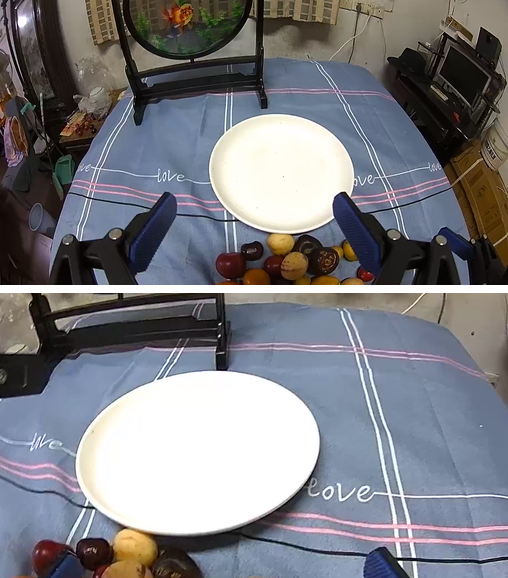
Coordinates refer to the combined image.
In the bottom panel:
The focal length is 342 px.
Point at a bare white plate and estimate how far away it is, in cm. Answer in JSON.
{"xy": [117, 426], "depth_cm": 40.4}
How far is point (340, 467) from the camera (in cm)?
34.0
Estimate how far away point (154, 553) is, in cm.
27.2
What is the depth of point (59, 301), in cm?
122.9
